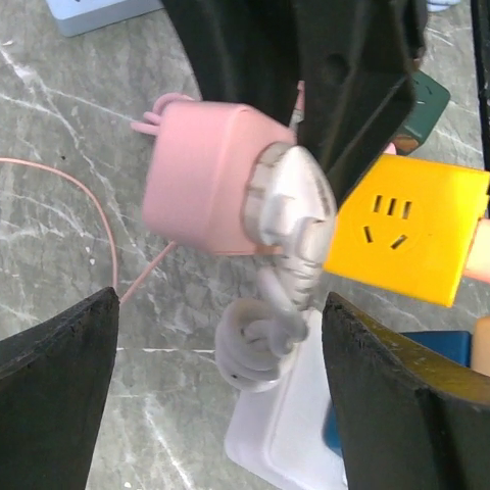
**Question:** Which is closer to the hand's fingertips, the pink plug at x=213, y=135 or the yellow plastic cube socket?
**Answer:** pink plug

